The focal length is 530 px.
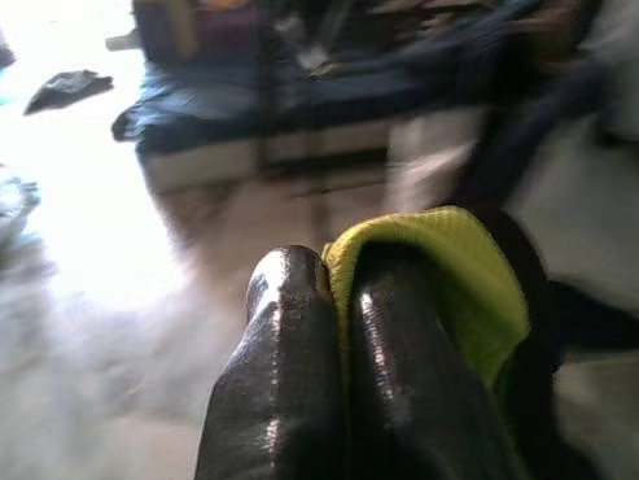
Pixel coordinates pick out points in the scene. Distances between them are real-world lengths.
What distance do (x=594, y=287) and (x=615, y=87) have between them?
132 mm

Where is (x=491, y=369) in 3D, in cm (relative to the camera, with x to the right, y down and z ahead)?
(3.0, 2.3, 9.4)

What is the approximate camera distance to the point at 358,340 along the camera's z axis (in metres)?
0.07

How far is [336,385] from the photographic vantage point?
0.202 ft

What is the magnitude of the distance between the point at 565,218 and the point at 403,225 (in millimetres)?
316

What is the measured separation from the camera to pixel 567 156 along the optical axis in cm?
34.6

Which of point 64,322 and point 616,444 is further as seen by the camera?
point 64,322

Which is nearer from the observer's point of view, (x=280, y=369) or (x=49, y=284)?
(x=280, y=369)

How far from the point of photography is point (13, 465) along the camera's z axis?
2.793ft

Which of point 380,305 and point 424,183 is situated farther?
point 424,183

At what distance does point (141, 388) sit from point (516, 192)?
829 millimetres

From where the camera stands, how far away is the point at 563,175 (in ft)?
1.15

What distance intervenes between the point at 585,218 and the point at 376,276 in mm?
329

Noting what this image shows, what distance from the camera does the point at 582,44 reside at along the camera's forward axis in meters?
0.34

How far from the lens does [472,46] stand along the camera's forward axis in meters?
0.43

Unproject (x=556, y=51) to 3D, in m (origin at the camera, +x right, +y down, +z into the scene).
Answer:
(0.163, -0.130, 0.373)

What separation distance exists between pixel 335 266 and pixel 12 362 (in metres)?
1.16

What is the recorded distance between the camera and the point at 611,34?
1.056ft

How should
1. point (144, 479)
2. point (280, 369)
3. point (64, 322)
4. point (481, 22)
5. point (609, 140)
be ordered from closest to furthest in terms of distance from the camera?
point (280, 369)
point (609, 140)
point (481, 22)
point (144, 479)
point (64, 322)

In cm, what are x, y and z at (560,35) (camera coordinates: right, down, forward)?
(16.5, -14.0, 37.1)

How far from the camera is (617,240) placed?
358 mm

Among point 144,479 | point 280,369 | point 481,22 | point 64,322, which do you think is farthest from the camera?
point 64,322

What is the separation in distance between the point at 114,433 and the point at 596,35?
89.7cm
